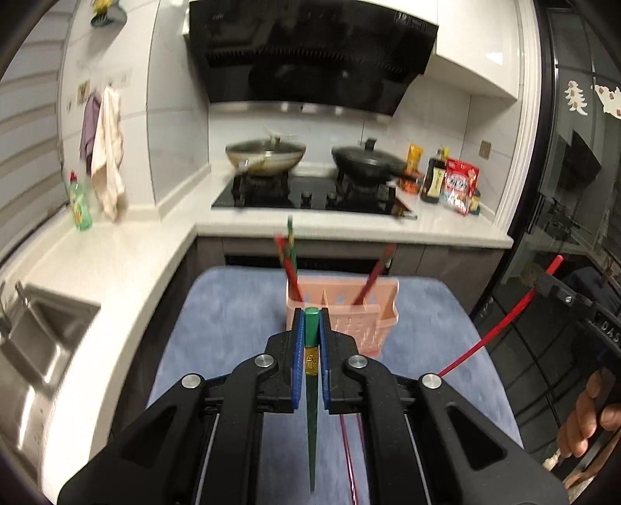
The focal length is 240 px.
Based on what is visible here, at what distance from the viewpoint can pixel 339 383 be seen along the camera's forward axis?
0.230ft

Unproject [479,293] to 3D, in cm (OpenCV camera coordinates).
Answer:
(88.7, 21.5, 102.0)

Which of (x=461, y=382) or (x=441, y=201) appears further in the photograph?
(x=441, y=201)

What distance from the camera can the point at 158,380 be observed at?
315mm

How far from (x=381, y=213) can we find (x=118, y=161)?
3.047ft

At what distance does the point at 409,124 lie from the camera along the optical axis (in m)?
1.09

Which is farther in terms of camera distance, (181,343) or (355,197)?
(355,197)

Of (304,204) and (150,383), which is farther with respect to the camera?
(304,204)

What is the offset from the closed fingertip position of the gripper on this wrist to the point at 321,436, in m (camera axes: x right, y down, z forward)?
(0.017, 0.246, 0.154)

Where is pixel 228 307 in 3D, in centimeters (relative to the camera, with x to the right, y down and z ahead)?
(-18.2, 12.0, 49.0)

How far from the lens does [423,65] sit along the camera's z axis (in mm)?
630

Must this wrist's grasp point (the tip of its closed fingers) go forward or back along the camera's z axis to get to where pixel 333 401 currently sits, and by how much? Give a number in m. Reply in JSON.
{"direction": "back", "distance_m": 0.068}

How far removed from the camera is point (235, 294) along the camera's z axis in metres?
0.53

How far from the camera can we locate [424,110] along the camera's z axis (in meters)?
1.04

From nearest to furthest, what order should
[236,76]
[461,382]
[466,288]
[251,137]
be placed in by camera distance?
1. [461,382]
2. [236,76]
3. [466,288]
4. [251,137]

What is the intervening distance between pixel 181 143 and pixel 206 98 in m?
0.36

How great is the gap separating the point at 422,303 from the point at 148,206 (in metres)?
0.86

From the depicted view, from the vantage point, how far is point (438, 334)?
0.47 meters

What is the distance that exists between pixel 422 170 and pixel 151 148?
1331mm

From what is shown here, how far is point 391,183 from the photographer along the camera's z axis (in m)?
1.23

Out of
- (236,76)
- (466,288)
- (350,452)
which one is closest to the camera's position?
(350,452)

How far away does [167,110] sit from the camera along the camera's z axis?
0.59 m

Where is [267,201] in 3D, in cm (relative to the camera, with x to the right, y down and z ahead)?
(-15.8, -18.4, 83.7)

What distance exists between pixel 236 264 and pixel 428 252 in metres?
0.70

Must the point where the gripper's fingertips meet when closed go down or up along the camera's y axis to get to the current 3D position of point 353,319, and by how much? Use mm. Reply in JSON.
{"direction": "down", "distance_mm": 66}

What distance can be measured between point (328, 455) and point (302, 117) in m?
1.25

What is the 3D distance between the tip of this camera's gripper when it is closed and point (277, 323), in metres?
0.36
